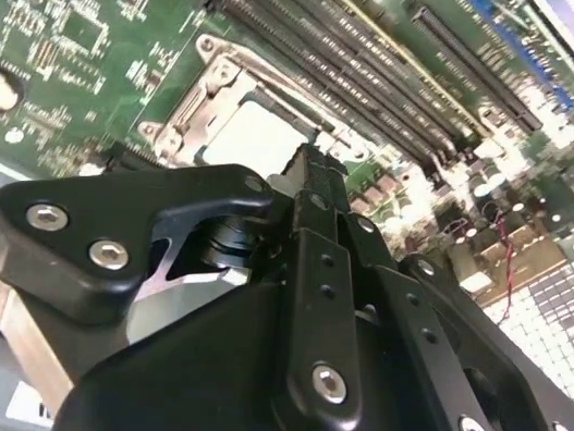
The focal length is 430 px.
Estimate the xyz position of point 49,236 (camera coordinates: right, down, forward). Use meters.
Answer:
(-0.038, 0.003, 0.068)

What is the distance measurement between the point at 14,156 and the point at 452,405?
0.789 feet

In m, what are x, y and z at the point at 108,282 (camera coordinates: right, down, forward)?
(-0.027, 0.010, 0.067)

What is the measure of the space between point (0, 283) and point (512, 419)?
0.095 metres

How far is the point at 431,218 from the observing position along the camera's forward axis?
0.259m

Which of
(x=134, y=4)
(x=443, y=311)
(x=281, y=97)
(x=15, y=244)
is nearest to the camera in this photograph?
(x=15, y=244)

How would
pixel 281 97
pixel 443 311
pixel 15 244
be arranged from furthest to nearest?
1. pixel 281 97
2. pixel 443 311
3. pixel 15 244

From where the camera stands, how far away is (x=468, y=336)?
100mm

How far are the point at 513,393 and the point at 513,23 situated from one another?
11.6cm

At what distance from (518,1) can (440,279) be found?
0.249ft

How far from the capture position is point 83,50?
187 millimetres

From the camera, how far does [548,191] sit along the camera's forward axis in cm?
24.4

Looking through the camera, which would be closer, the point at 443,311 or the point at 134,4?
the point at 443,311

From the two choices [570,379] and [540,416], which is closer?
[540,416]

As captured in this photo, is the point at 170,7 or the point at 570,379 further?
the point at 570,379

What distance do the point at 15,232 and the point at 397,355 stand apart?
6.8 centimetres

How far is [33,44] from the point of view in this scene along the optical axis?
0.607ft

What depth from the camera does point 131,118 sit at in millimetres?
211

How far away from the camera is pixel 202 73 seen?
0.193m

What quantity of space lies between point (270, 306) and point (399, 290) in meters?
0.030

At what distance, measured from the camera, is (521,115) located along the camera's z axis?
20.0 cm

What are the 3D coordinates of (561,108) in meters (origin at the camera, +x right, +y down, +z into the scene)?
(0.134, -0.052, 0.208)

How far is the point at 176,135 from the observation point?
21.1cm
